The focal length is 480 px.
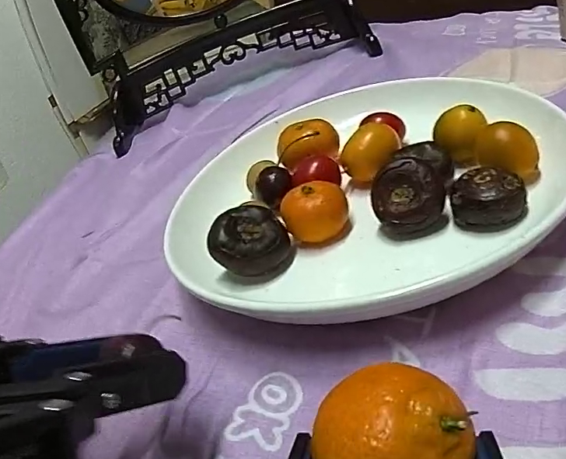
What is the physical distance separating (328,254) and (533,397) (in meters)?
0.138

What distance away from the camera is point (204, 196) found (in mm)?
337

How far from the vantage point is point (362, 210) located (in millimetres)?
284

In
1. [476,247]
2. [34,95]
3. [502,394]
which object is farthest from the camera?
[34,95]

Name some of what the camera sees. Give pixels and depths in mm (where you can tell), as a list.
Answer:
- oval white plate (406,285)
- green stem stub (452,424): 91 mm

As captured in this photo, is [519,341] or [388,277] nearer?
[519,341]

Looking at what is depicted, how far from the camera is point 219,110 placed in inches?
24.50

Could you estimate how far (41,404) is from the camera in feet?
0.353

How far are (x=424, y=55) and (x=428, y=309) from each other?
1.401 feet

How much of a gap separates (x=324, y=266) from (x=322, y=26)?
51.8cm

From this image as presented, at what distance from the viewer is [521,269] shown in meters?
0.206

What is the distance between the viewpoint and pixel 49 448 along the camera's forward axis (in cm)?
9.7

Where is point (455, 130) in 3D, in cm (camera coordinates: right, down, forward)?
(10.1, -6.3, 27.4)

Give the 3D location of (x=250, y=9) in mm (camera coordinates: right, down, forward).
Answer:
(-125, -649, 1312)

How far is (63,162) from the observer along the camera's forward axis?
151.8 cm

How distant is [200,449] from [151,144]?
1.666 ft

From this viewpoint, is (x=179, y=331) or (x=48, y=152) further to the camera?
(x=48, y=152)

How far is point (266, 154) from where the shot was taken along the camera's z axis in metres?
0.373
